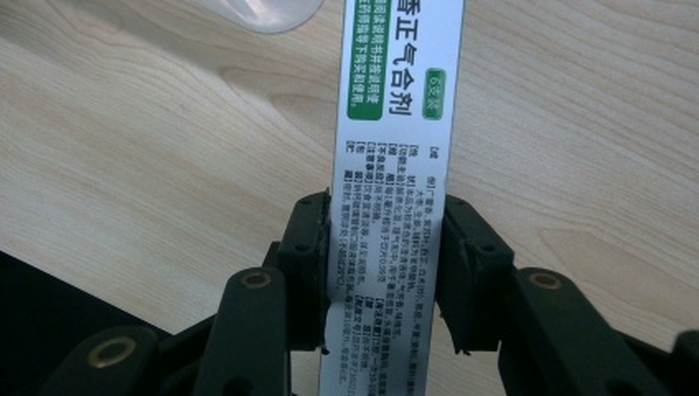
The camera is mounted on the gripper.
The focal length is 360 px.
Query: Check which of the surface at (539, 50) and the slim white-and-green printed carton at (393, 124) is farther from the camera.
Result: the surface at (539, 50)
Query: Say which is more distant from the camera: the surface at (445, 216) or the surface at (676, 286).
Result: the surface at (676, 286)
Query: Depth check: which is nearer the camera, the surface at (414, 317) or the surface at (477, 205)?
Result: the surface at (414, 317)
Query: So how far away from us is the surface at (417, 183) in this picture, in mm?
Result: 89 mm
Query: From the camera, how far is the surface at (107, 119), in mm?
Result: 179 mm
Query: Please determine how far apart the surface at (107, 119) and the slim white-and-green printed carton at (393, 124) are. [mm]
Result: 162 mm
